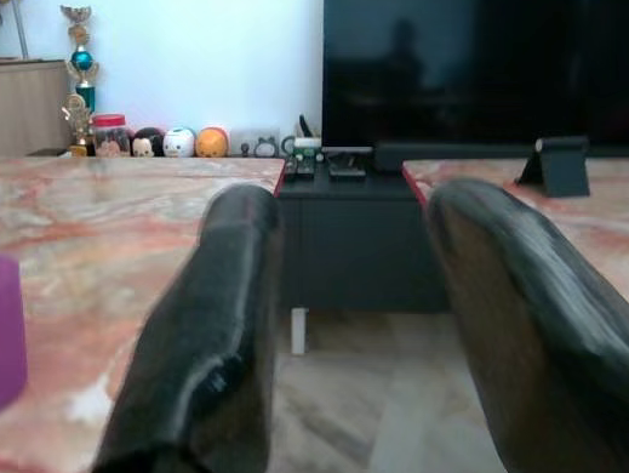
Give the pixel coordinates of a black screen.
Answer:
[495, 35]

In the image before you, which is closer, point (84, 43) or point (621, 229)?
point (621, 229)

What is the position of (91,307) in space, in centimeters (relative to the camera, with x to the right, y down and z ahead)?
(-18.2, 5.8, 39.5)

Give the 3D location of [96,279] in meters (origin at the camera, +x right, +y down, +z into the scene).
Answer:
(-0.200, 0.039, 0.441)

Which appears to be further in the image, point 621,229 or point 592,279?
point 621,229

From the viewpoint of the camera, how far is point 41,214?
1.993ft

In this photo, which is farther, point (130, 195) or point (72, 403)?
point (130, 195)

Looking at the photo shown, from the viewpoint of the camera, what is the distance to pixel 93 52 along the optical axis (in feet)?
4.926

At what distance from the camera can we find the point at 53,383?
30.7 centimetres

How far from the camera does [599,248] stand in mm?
521

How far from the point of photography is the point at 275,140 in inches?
64.02

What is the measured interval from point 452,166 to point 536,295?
0.825m

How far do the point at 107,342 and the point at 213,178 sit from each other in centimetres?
45.2

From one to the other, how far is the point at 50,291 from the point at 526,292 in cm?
43.7

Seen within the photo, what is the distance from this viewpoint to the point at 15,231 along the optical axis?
1.815ft

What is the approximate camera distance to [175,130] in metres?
1.540

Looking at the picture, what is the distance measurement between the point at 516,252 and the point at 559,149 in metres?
0.711

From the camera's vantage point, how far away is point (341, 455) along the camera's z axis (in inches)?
48.82
